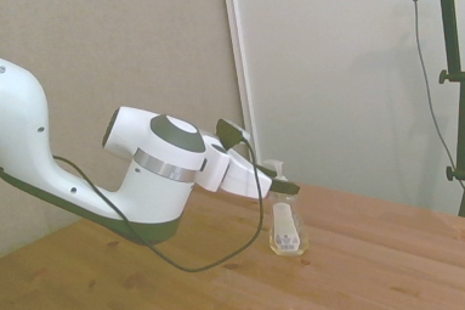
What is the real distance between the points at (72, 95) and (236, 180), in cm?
30.3
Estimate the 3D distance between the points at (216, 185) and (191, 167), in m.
0.093
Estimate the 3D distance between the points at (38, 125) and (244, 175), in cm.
32.8
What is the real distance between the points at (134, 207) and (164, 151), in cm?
8.4
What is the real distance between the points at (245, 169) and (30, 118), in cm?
33.6
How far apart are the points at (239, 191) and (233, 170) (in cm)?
3.4
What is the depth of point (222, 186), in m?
0.758
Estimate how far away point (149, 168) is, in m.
0.650
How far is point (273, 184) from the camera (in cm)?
85.1
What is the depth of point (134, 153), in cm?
72.9
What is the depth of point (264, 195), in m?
0.771
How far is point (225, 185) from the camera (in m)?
0.755
